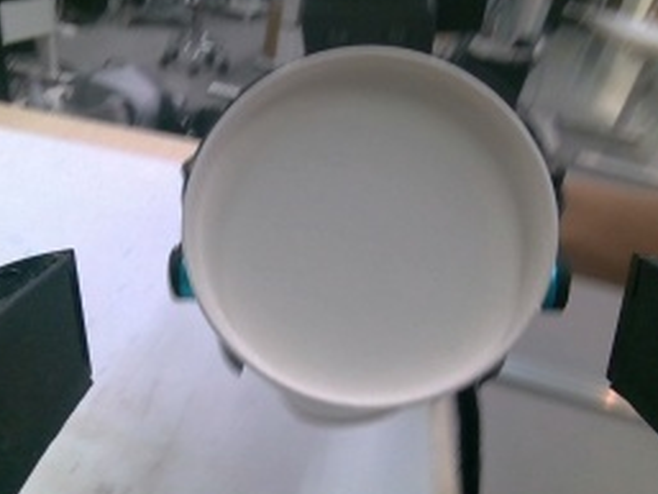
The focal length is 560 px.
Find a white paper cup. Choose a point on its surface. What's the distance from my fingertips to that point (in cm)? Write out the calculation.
Where the fingertips would meet: pixel (344, 302), depth ≈ 11.4 cm
White paper cup: pixel (369, 208), depth ≈ 9.4 cm
Ahead = object depth - fingertip depth = 9.4 - 11.4 = -2.0 cm
Right of the fingertips ≈ 0.3 cm
Down from the fingertips ≈ -1.7 cm
Distance = √(ahead² + right² + down²) = √((-2.0)² + 0.3² + (-1.7)²) = 2.6 cm
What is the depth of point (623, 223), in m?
0.309
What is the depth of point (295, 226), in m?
0.093
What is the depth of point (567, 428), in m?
1.268
